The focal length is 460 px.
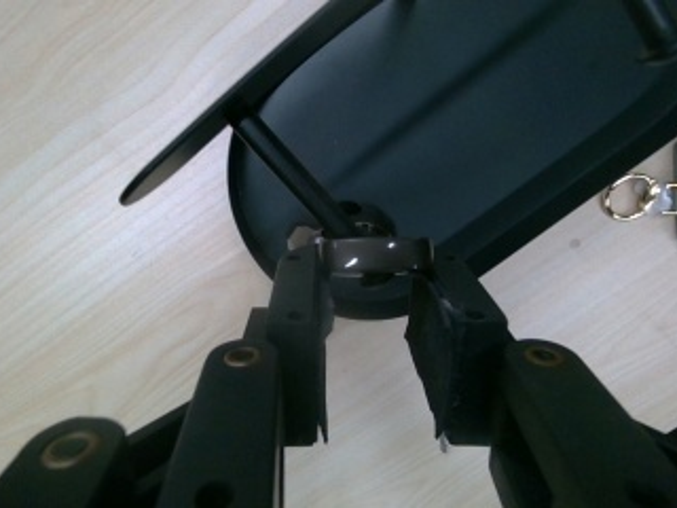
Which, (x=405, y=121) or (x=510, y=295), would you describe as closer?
(x=405, y=121)

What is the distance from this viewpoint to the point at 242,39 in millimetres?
242

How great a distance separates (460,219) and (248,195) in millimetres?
123

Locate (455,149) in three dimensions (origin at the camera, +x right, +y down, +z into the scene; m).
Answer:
(0.066, -0.059, 0.261)

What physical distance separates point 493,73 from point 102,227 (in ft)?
0.77

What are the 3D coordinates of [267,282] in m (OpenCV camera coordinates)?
(-0.042, 0.017, 0.271)

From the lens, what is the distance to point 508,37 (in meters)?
0.25

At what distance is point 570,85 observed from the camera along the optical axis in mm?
258

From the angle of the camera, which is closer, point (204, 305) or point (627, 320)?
point (204, 305)

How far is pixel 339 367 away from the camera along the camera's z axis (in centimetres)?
28.6

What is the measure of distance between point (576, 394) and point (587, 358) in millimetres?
269

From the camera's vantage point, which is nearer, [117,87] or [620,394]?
[117,87]

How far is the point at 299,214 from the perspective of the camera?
26.0 centimetres

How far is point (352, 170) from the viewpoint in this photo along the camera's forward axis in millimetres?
259

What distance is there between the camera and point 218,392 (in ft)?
0.20

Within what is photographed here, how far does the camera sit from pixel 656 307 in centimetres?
29.2

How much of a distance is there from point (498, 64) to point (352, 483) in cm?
27.3
